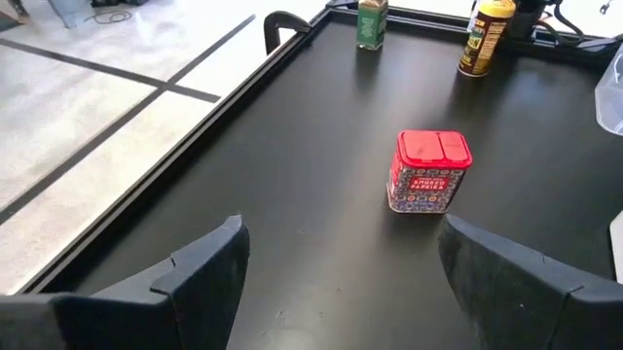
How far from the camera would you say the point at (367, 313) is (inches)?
Around 11.3 inches.
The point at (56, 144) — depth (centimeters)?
I'd say 174.7 centimeters.
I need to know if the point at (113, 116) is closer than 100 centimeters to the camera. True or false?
false
